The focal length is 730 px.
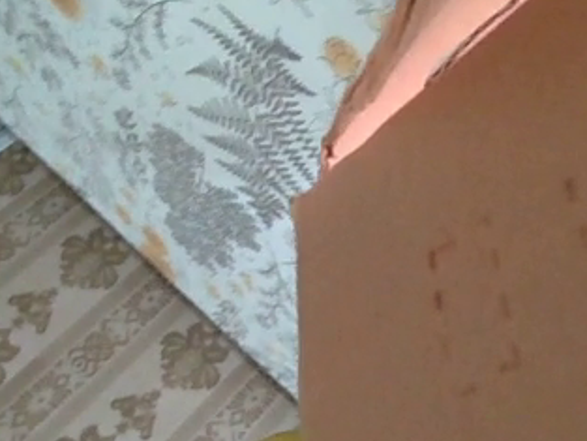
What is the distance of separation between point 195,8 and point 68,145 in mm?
303

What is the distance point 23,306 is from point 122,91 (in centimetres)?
32.7

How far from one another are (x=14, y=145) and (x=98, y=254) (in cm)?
15.3

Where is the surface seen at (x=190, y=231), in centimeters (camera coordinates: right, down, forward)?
(-7.7, 0.8, 55.3)

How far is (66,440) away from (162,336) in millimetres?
126

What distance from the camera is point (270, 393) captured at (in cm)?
72.2

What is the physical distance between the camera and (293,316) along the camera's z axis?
0.525m

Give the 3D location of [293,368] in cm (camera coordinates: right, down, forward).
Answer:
(0.0, 12.0, 60.0)

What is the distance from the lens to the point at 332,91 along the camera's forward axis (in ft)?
1.055

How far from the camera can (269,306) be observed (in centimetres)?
54.4

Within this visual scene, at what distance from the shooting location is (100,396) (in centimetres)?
69.0

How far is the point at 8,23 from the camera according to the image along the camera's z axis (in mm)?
529

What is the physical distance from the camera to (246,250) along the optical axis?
50.4 cm

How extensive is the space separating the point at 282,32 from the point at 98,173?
0.331m

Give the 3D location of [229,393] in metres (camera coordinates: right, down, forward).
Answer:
(-0.061, 0.165, 0.714)

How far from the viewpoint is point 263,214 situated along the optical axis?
448mm

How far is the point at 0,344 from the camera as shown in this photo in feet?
2.271
